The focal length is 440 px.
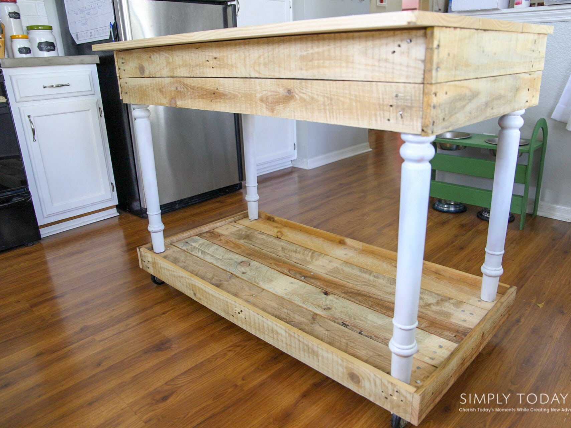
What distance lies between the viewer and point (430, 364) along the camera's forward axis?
1.13 metres

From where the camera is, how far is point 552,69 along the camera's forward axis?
2225mm

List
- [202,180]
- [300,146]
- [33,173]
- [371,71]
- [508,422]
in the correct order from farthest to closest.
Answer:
[300,146] → [202,180] → [33,173] → [508,422] → [371,71]

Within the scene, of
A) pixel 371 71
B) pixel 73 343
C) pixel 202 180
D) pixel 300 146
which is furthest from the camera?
pixel 300 146

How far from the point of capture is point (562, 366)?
129cm

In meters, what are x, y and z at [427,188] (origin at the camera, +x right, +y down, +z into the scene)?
(0.29, -0.05, 0.89)

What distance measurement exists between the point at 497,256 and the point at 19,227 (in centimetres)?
213

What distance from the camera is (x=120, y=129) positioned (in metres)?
2.54

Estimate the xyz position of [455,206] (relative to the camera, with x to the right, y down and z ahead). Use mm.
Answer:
(977, -43, 2530)

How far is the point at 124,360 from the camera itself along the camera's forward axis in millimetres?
1383

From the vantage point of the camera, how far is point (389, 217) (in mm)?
2478

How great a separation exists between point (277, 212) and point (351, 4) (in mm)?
2058

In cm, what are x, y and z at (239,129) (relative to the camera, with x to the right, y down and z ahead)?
(-30, -56, 291)

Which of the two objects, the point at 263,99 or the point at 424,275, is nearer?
the point at 263,99

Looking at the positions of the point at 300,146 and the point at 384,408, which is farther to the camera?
the point at 300,146

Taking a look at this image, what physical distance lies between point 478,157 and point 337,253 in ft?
4.27

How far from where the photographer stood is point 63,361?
4.55ft

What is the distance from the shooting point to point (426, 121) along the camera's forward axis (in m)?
0.81

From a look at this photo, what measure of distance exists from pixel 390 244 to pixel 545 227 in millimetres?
846

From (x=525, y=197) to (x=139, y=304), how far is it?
188cm

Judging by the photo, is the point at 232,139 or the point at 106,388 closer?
the point at 106,388

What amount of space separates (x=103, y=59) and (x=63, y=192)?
0.78 metres

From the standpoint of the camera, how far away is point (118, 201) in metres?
2.76
